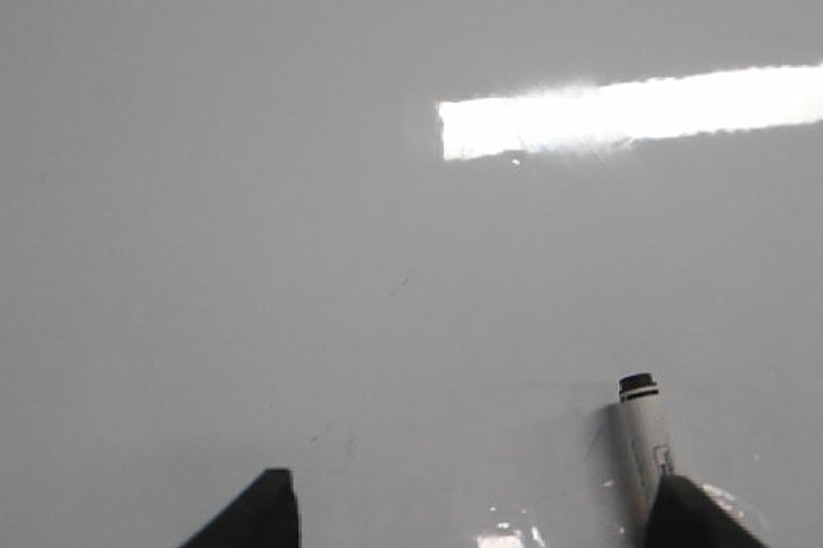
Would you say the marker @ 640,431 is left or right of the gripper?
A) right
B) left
A)
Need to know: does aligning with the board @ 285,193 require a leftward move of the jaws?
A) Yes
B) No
A)
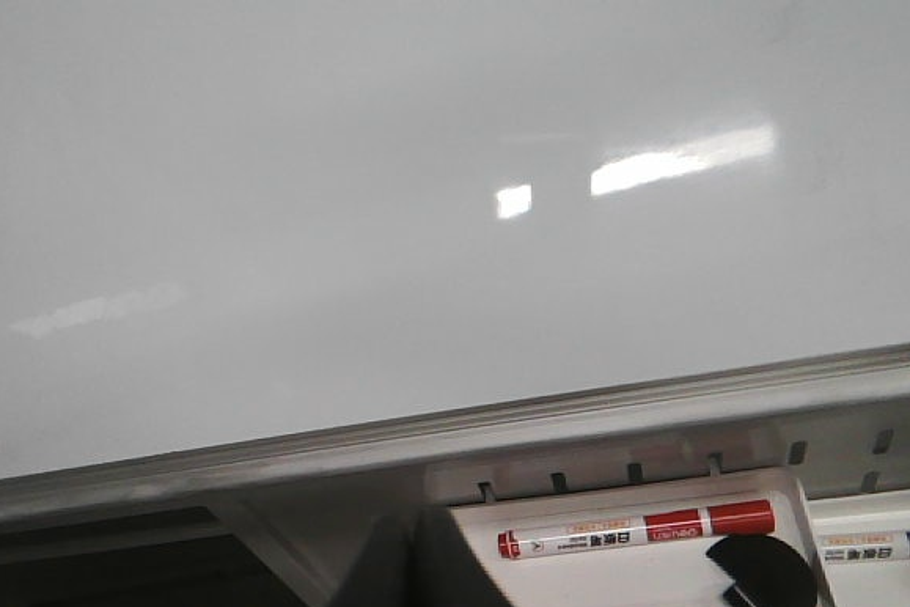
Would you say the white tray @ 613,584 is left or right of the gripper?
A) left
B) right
B)
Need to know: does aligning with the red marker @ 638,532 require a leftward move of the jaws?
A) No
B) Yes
A)
